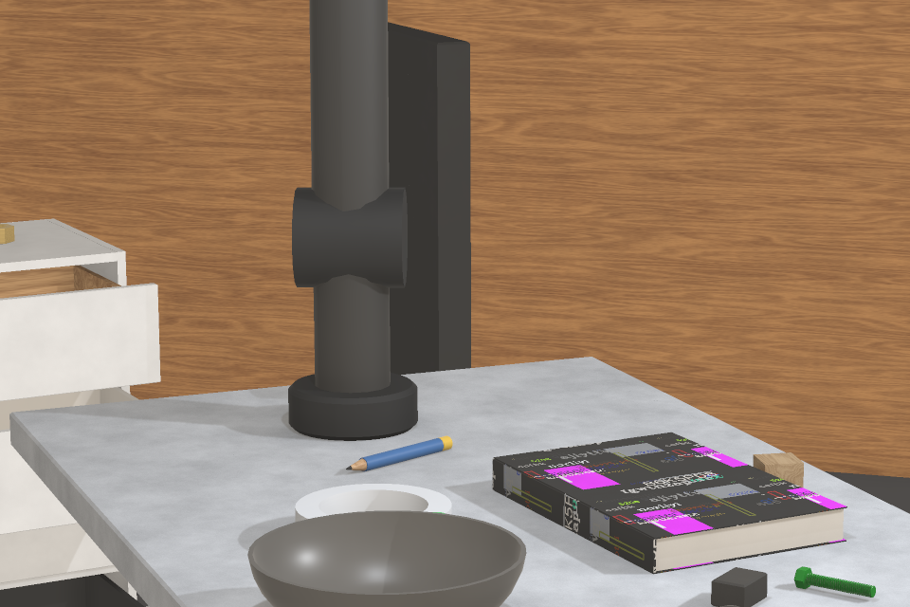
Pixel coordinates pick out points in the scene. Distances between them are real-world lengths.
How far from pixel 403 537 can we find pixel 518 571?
127mm

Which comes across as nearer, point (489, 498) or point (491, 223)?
point (489, 498)

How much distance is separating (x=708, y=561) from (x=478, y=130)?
10.499 ft

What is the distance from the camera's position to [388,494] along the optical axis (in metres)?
1.743

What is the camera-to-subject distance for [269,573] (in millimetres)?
1534

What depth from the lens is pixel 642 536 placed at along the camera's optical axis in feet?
5.373

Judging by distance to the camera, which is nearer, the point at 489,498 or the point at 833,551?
the point at 833,551

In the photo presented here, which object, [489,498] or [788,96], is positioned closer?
[489,498]

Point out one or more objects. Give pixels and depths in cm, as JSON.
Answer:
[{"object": "block", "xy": [738, 588], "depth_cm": 155.2}, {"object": "book", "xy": [667, 502], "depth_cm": 170.6}]

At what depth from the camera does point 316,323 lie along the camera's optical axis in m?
1.987

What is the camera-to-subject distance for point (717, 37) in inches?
182.35

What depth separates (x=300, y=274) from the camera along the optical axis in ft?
6.430

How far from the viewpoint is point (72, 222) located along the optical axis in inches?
201.12

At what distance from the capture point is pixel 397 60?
4.571m

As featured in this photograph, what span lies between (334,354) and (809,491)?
0.433 m

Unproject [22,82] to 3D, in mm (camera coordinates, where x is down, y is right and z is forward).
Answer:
(-454, -892, 5080)

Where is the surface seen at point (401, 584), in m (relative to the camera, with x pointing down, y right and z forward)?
(0.180, -0.034, 1.576)

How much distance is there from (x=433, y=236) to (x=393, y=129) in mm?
266
